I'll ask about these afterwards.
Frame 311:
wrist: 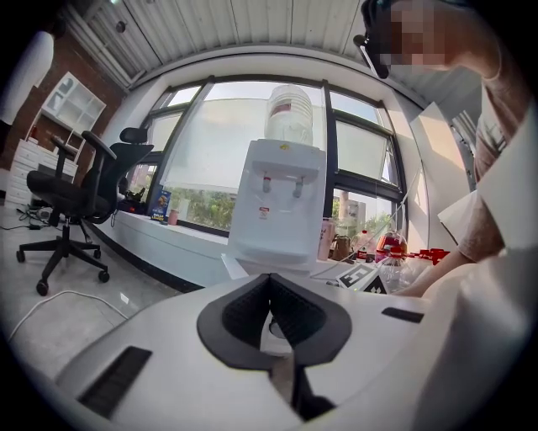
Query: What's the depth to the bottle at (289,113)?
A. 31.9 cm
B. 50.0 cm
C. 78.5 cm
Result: B
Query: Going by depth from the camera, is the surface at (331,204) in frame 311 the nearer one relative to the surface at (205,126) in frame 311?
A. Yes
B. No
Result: A
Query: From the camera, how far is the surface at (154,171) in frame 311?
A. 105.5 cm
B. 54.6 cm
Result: A
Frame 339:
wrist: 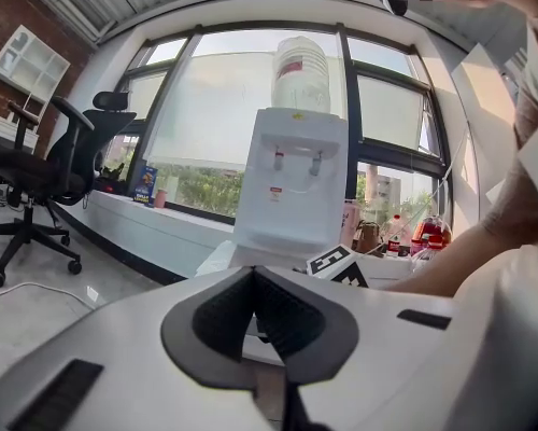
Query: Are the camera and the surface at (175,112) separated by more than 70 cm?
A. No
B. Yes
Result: B
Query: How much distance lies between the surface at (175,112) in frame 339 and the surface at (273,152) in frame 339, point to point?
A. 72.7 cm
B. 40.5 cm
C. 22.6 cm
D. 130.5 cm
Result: D
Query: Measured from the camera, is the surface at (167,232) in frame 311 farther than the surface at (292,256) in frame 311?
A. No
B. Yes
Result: B
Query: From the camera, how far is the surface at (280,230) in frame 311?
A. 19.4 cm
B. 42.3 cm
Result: B
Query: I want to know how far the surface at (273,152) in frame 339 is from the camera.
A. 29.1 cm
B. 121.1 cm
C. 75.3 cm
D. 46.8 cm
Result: D
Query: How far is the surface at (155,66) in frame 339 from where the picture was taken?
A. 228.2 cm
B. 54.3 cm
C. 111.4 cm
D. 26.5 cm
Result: C
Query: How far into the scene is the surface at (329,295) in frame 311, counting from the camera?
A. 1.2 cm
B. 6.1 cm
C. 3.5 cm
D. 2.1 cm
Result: B
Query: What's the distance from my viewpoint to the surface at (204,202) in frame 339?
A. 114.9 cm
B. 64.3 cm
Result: A
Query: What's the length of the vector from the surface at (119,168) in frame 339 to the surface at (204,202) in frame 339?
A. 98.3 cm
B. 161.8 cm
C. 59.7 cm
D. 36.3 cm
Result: A
